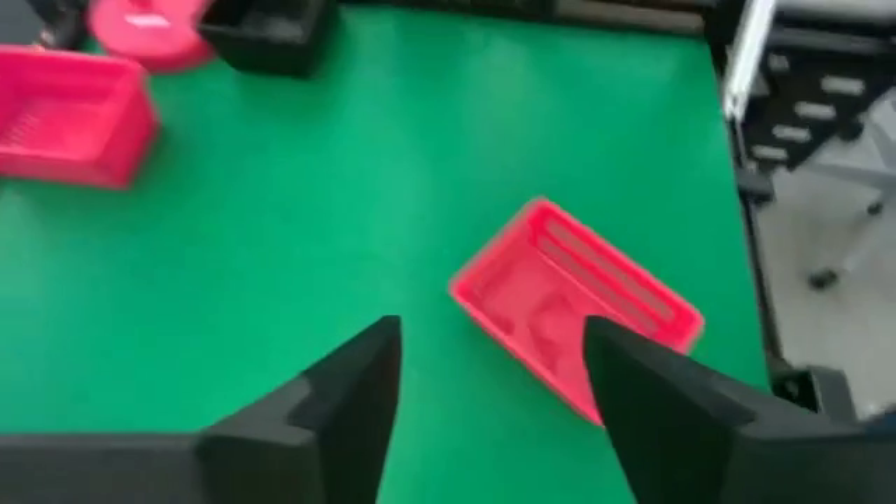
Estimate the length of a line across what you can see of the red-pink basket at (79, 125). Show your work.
Actual size ≈ 11.9 cm
Edges: (69, 182), (82, 55)
Size in the image = √((82 − 69)² + (182 − 55)²) = 128 px
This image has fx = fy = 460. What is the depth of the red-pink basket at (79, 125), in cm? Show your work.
Distance from the camera = focal length × actual size / size in the image = 460 × 11.9 / 128 = 42.8 cm
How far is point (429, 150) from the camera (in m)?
0.457
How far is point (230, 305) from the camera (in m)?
0.382
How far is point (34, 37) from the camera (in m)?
0.507
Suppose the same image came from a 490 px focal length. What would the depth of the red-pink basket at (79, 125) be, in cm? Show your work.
Distance from the camera = focal length × actual size / size in the image = 490 × 11.9 / 128 = 45.6 cm
